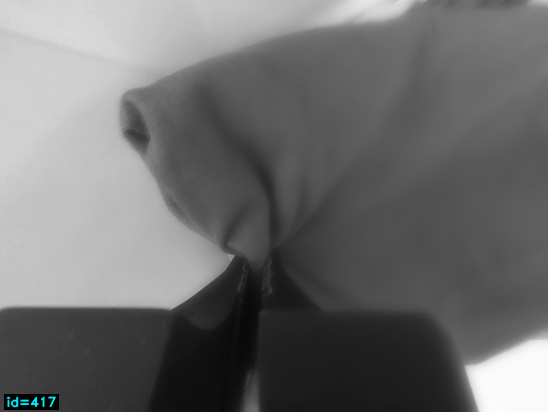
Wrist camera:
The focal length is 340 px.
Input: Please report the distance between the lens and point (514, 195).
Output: Approximately 7.3 inches.
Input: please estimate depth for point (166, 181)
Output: Estimated at 4.6 inches.
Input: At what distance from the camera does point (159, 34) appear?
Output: I'd estimate 10.4 inches.
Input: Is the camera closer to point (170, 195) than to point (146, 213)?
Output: yes
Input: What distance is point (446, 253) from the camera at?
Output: I'd say 7.3 inches.
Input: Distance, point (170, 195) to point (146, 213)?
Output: Looks like 7.6 inches.
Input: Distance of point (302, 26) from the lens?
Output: It's 11.6 inches away.
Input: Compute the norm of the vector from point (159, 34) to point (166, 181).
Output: The distance is about 8.0 inches.
